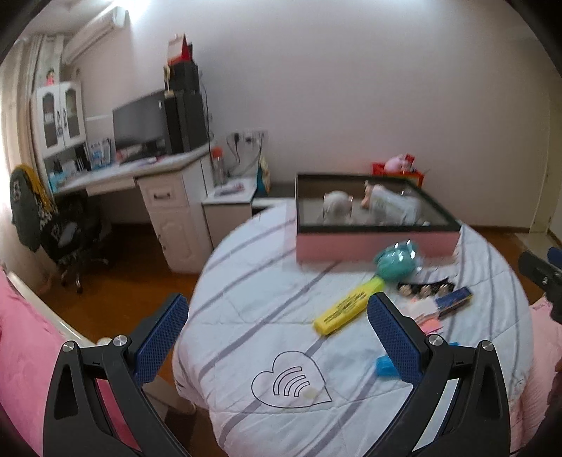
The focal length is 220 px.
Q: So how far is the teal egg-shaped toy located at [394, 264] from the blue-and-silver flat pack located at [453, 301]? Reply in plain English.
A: Straight line: 98 mm.
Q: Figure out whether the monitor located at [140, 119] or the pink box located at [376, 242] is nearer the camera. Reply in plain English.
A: The pink box is closest.
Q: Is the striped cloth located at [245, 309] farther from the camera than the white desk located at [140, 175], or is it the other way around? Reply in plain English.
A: The white desk, I'd say.
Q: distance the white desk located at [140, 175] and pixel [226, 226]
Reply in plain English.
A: roughly 601 mm
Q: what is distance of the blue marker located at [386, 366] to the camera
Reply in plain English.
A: Roughly 148 mm from the viewpoint.
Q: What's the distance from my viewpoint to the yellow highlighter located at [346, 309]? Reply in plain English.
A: 211 mm from the camera.
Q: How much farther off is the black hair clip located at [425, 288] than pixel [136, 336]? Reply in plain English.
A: It's 157 mm deeper.
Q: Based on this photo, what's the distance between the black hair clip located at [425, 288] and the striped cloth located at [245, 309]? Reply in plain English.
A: 227 mm
